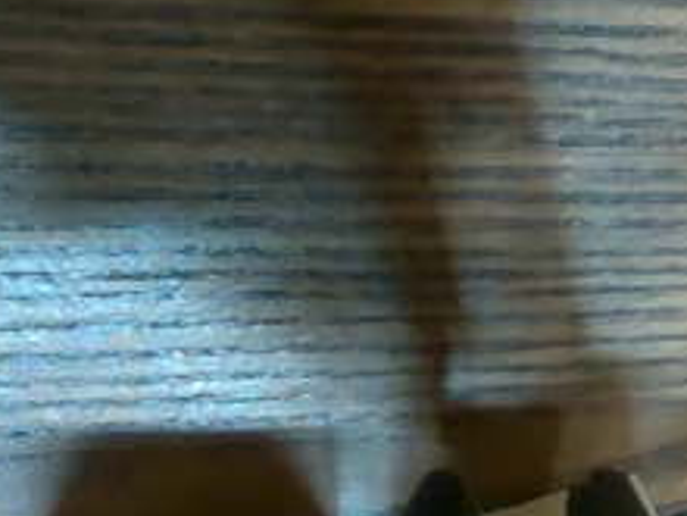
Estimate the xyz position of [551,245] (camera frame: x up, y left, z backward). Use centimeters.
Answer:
(0.1, -1.8, -8.9)

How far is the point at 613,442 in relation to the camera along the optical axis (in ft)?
0.351

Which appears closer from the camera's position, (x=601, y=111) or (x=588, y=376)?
(x=601, y=111)

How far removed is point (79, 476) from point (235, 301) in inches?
1.03

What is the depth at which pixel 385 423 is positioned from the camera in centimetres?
10.2

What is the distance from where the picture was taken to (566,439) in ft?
0.348

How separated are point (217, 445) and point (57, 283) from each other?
0.95 inches

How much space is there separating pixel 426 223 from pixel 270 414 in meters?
0.026

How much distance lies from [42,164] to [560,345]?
0.160 ft

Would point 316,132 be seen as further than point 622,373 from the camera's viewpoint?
No

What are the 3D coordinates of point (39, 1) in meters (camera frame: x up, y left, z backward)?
(0.017, 0.020, -0.071)

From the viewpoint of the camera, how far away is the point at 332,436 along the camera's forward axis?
10.2 centimetres

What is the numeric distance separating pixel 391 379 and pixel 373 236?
18 millimetres

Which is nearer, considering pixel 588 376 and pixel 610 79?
pixel 610 79

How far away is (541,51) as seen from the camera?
7.6 cm

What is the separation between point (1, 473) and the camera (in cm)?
10.2

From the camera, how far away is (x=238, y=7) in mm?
72

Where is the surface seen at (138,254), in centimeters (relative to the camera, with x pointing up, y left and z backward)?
(0.0, 1.6, -8.6)

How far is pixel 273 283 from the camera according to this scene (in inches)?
3.50

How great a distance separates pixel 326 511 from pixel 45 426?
0.097ft

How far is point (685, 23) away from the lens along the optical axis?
7.5 cm
